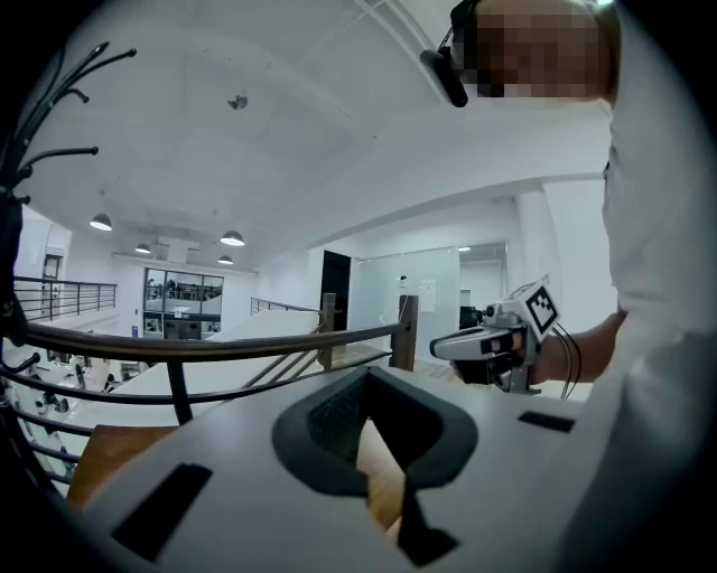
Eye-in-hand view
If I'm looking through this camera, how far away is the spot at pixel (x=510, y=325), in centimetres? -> Roughly 18.8 centimetres.
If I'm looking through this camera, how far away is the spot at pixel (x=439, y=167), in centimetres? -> Roughly 136.6 centimetres.
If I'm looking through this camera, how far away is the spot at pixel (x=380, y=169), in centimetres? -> Roughly 190.3 centimetres.
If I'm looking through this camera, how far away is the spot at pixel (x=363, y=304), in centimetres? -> Roughly 441.5 centimetres.
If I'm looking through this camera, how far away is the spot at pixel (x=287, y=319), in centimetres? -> Roughly 216.1 centimetres.
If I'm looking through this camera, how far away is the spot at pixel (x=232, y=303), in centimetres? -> Roughly 547.2 centimetres.
